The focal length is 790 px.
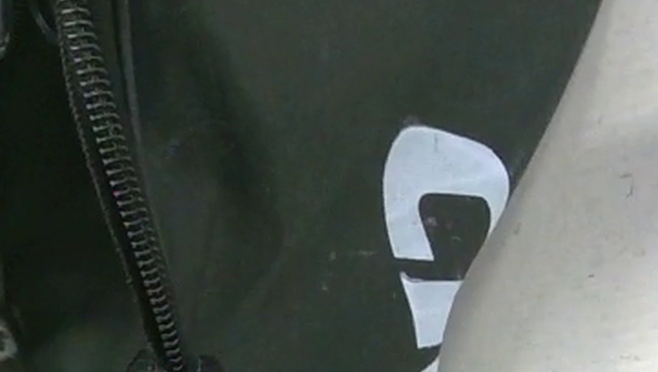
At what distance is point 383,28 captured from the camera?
0.233 metres

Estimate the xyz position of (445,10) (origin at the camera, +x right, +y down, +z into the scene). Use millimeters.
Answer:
(33, -51, 250)

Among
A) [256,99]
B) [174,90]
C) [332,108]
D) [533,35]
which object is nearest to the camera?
[174,90]

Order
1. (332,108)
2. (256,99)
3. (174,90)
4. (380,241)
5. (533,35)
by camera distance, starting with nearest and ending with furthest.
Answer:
(174,90) < (256,99) < (332,108) < (380,241) < (533,35)

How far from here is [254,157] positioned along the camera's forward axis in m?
0.201

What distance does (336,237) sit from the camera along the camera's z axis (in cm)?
22.9

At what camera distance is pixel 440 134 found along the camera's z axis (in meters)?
0.257

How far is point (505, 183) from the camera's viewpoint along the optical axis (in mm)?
277

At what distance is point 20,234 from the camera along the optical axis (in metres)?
0.206

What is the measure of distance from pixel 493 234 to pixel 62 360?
0.502ft

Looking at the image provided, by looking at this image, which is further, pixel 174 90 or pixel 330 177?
pixel 330 177

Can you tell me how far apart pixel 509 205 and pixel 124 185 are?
18.4cm

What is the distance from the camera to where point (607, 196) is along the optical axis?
267 millimetres

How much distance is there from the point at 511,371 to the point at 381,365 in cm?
5.1

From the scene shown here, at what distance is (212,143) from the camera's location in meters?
0.188

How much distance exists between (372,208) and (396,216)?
0.012 meters

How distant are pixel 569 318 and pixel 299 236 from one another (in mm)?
102

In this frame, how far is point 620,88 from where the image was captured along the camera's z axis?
0.888 feet

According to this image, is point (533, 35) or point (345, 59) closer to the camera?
point (345, 59)

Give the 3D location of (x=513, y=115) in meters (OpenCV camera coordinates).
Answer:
(0.058, -0.022, 0.276)

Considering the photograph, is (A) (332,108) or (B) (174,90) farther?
(A) (332,108)

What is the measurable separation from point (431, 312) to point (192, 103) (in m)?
0.122

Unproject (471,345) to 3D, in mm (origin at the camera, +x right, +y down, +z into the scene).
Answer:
(49, 56, 286)
